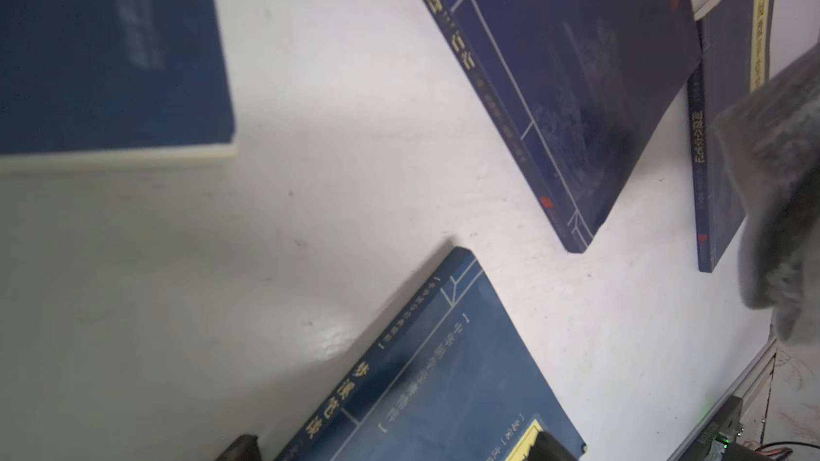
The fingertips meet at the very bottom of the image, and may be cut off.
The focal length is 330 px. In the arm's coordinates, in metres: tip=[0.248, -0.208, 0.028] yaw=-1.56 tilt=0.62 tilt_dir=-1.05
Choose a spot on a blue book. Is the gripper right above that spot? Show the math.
Blue book: pixel (81, 66)
Going straight down, the gripper lands at: (368, 416)
Error right in the picture ≈ -0.059 m
Error up in the picture ≈ 0.091 m
Picture right, in the arm's axes = (cos(yaw), sin(yaw)) = (cos(-1.56), sin(-1.56)) = (0.011, -1.000)
Picture up, in the arm's axes = (-sin(yaw), cos(yaw)) = (1.000, 0.011)
Move = error right · picture right + error up · picture up = -0.059 · (0.011, -1.000) + 0.091 · (1.000, 0.011) = (0.090, 0.060) m
Target = tip + move = (0.248, -0.208) + (0.090, 0.060) = (0.338, -0.148) m
Distance to move = √(0.090² + 0.060²) = 0.108 m
Lined up (within 0.02 m)? 0.108 ≥ 0.02, so no
